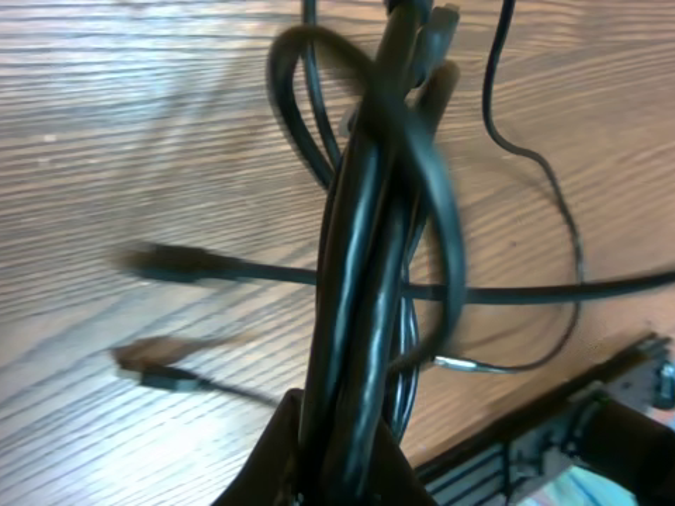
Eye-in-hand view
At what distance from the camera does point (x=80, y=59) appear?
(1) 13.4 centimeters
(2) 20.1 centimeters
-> (2)
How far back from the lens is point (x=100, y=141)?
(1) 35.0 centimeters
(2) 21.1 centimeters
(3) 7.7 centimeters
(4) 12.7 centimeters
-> (2)
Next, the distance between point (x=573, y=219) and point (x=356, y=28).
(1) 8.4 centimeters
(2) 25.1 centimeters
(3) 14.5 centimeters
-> (2)
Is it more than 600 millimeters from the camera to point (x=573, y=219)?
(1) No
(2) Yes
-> (1)
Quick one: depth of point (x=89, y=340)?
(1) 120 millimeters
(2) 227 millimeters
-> (2)
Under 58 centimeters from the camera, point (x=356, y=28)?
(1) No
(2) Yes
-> (2)
